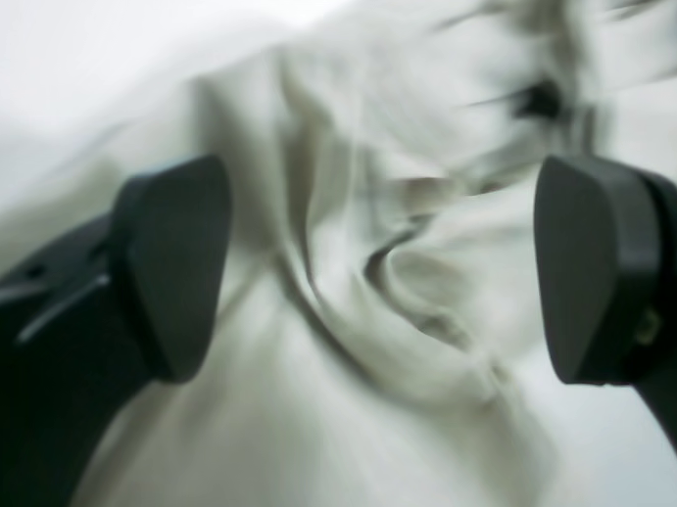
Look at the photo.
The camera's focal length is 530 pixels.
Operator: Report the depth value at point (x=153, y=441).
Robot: 7.6 inches
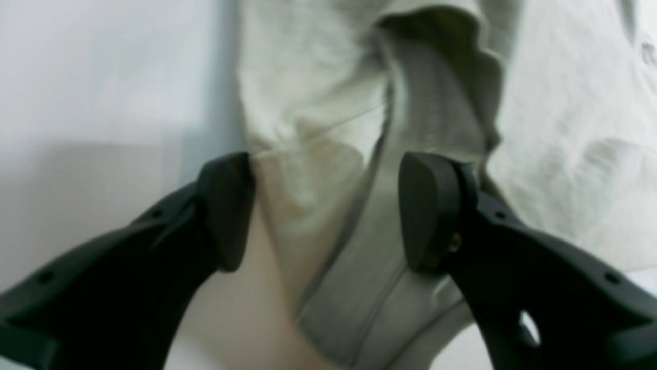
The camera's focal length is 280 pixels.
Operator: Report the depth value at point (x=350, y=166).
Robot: 4.3 inches
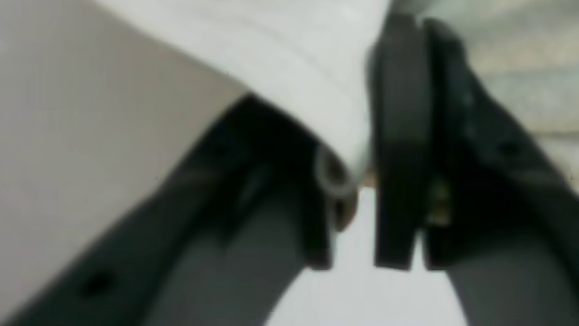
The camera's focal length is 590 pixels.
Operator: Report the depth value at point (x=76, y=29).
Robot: 4.7 inches
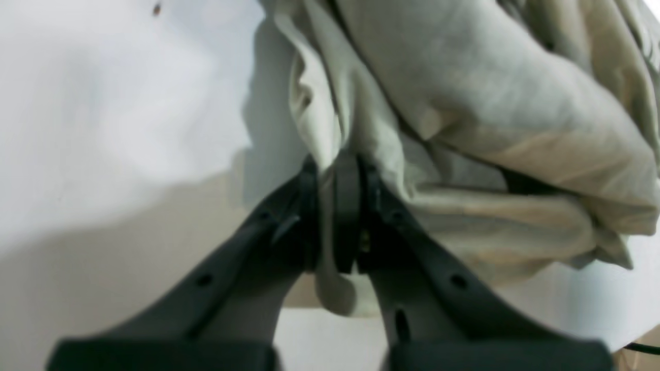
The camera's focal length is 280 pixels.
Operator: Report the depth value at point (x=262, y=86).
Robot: 4.6 inches
